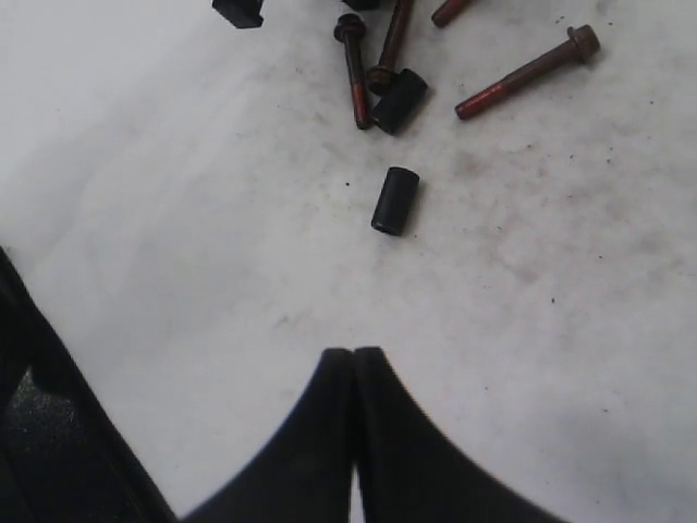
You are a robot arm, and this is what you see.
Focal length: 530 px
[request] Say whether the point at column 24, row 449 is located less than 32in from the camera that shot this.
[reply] Yes
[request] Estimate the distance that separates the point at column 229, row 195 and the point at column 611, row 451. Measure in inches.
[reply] ~10.0in
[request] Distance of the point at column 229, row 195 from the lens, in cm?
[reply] ~34.8cm
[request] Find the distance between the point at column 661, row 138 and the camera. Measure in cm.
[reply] ~24.4cm
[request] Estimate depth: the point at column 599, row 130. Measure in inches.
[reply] ~10.1in
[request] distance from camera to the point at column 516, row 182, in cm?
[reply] ~26.8cm
